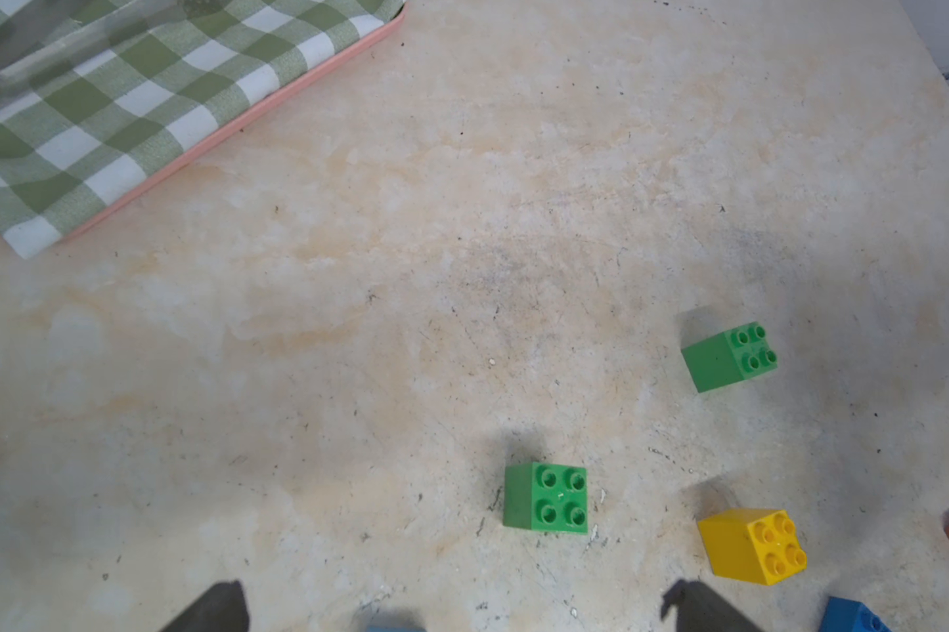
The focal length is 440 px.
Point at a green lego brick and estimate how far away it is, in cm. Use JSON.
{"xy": [546, 490], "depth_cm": 22.4}
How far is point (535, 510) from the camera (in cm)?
22.0
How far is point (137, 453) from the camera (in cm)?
21.5
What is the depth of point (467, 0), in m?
0.358
